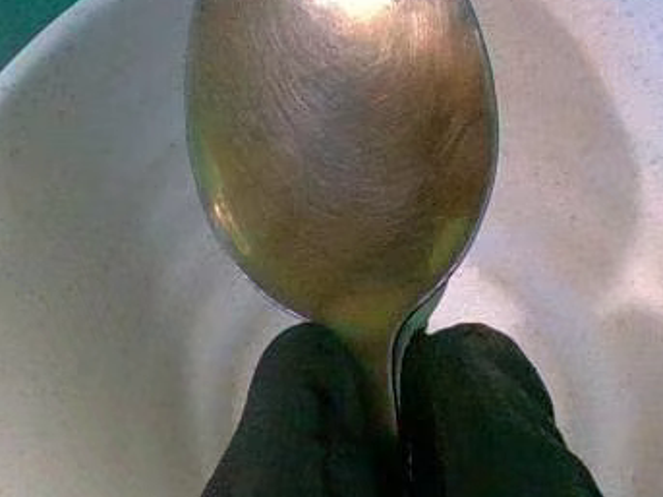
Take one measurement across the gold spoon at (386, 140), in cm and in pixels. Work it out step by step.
Real span ≈ 3.8 cm
Endpoints: (190, 140), (495, 140)
Span in pixels = 495 - 190 = 305 px
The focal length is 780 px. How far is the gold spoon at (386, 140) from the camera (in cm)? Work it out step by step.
Distance = focal length · real span / span in pixels = 780 · 3.8 / 305 = 9.7 cm
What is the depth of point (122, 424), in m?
0.138
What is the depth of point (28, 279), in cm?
12.2
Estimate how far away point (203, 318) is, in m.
0.149
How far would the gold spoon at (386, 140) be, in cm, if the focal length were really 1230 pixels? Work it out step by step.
Distance = focal length · real span / span in pixels = 1230 · 3.8 / 305 = 15.3 cm
